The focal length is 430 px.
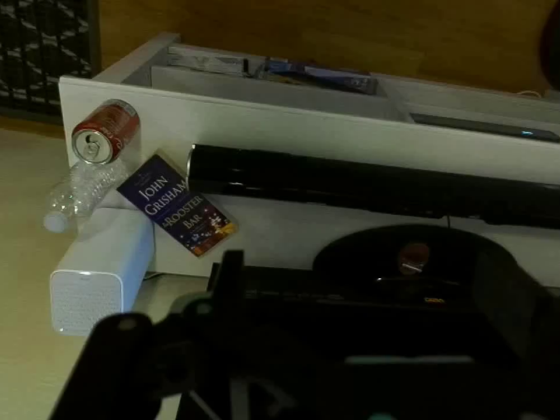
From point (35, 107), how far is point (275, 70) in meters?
0.71

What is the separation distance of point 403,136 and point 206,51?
0.67m

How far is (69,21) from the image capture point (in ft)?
3.71

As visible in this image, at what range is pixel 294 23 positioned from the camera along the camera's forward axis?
1199mm

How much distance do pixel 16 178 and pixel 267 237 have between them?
747 mm

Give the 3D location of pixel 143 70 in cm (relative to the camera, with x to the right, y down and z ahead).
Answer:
(-28.0, -28.6, 88.2)

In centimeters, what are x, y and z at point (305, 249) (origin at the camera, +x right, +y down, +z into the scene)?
(5.0, 7.6, 82.2)

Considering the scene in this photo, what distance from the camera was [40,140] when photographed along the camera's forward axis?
1.28m

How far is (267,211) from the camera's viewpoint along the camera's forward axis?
0.78 metres

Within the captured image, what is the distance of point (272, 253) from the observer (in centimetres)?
82.8

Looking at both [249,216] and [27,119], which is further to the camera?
[27,119]

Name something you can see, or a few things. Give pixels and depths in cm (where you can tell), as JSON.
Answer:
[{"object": "red can", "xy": [109, 132], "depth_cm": 59.3}, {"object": "clear bottle", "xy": [74, 195]}, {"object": "white stand", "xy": [279, 125], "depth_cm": 69.3}, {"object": "book", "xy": [177, 204], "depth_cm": 73.9}, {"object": "white box", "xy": [92, 291], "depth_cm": 63.0}]

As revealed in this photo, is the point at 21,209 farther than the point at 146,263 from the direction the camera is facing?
Yes

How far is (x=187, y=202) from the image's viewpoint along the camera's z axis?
0.74m

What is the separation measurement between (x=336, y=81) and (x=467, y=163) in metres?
0.53

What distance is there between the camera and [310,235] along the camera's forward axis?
31.68 inches

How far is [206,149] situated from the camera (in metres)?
0.67

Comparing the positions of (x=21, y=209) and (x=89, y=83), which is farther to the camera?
(x=21, y=209)
